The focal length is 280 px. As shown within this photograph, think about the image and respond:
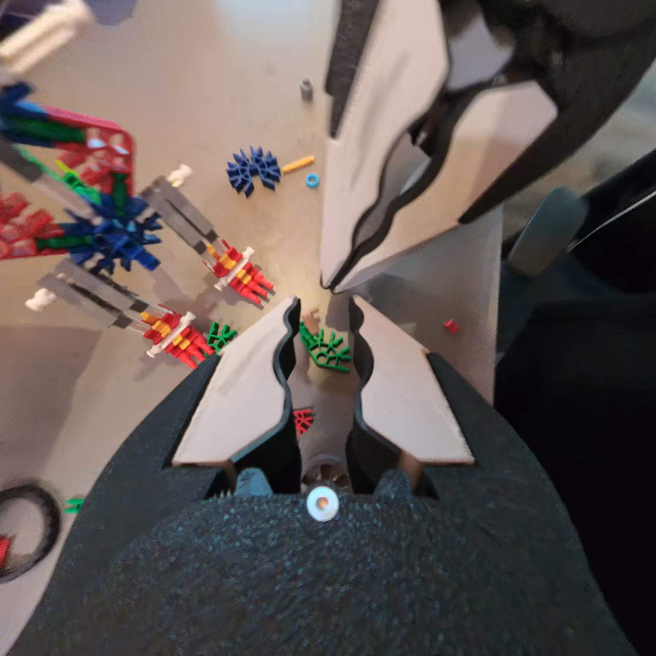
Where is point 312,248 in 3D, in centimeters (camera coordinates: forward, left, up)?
(19.6, 1.1, 5.6)

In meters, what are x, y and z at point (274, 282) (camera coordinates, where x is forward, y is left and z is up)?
(0.190, 0.037, 0.031)

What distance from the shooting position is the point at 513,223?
1.31 metres

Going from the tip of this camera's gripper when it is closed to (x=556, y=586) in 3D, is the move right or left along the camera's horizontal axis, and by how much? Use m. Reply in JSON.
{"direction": "right", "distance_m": 0.037}

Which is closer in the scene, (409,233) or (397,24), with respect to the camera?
(397,24)

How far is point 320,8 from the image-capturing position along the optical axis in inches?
9.25

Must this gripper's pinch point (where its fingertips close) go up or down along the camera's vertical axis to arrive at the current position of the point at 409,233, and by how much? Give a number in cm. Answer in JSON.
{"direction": "up", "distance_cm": 2.4}

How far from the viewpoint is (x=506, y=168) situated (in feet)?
0.32

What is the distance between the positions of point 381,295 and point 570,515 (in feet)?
0.55

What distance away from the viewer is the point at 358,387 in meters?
0.18

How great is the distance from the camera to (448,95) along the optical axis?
111mm

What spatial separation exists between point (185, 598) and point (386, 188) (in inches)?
9.05

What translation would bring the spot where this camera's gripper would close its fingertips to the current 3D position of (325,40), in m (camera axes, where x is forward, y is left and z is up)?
(0.078, 0.003, 0.224)

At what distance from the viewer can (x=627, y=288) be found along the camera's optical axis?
63.2cm

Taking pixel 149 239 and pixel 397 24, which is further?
pixel 149 239

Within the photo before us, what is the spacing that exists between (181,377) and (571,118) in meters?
0.21

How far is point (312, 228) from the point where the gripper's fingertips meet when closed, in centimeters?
7.4

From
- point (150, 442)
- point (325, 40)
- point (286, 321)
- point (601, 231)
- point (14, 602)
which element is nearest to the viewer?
point (150, 442)

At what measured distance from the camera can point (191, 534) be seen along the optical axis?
47 mm

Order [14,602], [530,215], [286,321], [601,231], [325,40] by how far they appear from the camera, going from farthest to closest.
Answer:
[530,215], [601,231], [325,40], [14,602], [286,321]

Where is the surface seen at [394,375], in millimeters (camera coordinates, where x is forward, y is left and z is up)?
(85, -21, -15)

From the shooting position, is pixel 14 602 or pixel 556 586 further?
pixel 14 602

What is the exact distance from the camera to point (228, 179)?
0.665 feet

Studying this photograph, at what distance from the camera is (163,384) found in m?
0.17

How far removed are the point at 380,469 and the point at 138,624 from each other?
0.05m

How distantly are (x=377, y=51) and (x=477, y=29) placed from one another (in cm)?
3.7

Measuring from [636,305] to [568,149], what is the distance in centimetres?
16.0
